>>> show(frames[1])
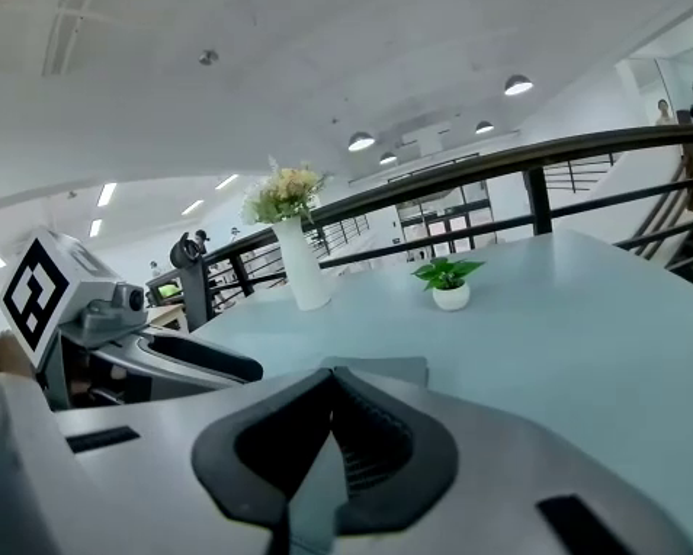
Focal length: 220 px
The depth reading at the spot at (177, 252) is 101 cm.
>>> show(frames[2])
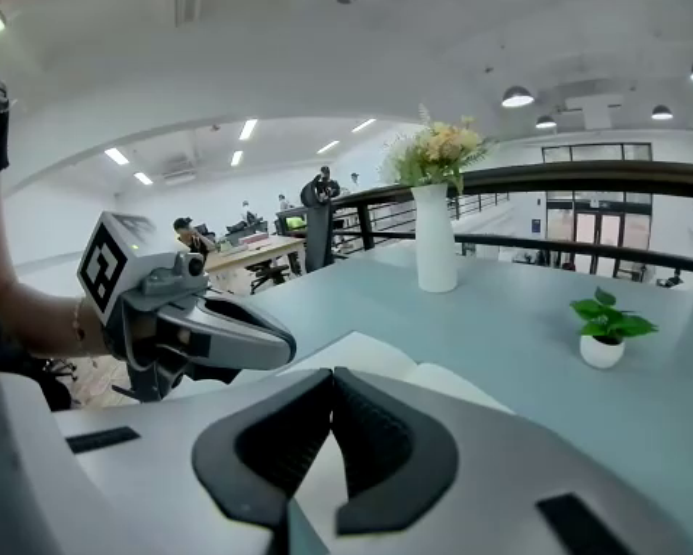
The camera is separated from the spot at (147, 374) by 13 cm.
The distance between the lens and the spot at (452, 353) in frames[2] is 30 cm.
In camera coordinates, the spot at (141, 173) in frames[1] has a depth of 181 cm.
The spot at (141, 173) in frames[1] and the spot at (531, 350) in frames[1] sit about 332 cm from each other.
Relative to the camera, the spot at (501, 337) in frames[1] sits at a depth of 26 cm.
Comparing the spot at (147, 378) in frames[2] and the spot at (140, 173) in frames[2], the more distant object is the spot at (140, 173) in frames[2].
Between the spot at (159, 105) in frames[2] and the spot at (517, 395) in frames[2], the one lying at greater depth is the spot at (159, 105) in frames[2].
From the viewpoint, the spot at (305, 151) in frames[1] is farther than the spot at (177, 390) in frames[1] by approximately 405 cm.
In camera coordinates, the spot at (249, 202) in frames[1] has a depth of 46 cm.
